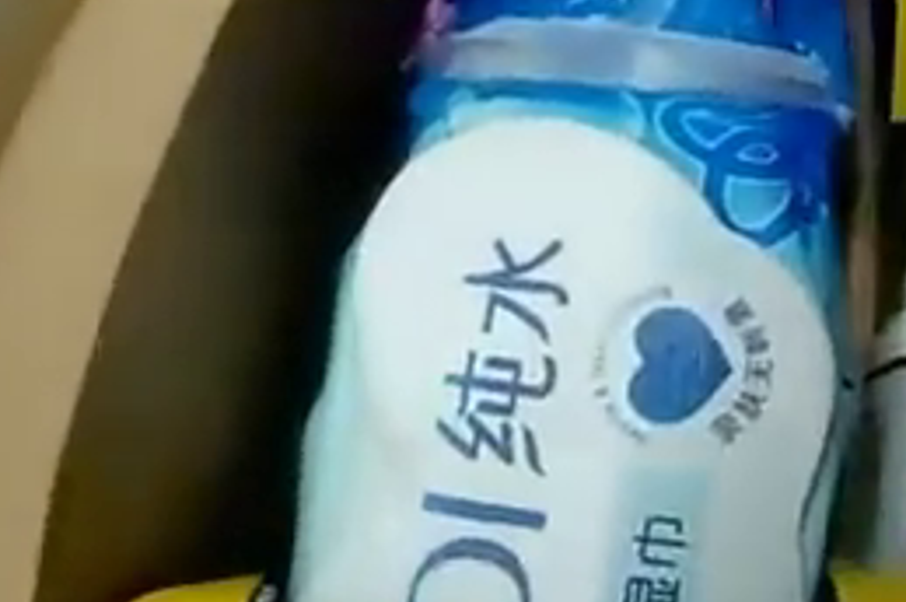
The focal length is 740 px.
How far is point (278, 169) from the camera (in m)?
0.118
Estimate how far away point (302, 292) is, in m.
0.128
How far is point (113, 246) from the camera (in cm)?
8.9
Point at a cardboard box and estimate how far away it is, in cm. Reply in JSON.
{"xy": [64, 351], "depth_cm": 8.7}
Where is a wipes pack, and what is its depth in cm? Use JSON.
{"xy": [578, 425], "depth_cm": 9.7}
